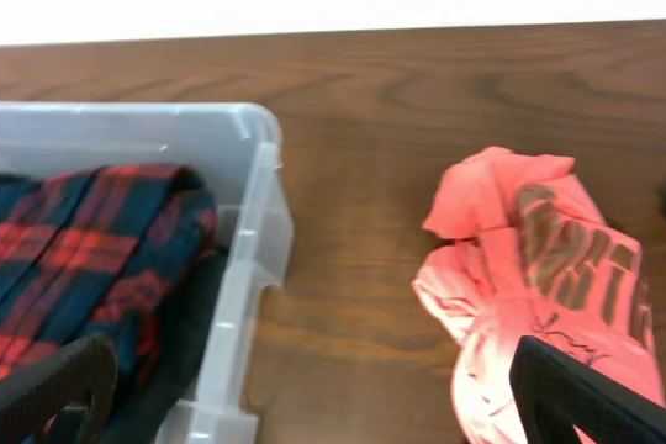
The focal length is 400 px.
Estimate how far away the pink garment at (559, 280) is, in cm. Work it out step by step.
Real size ~ 14.7 cm
Edges: (431, 315), (640, 259)
Apparent size = sqrt((640 - 431)**2 + (315 - 259)**2) = 216 px
Distance = focal length * real size / apparent size = 400 * 14.7 / 216 = 27.2 cm
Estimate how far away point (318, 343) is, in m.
0.320
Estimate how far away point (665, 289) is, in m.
0.292
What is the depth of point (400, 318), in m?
0.317
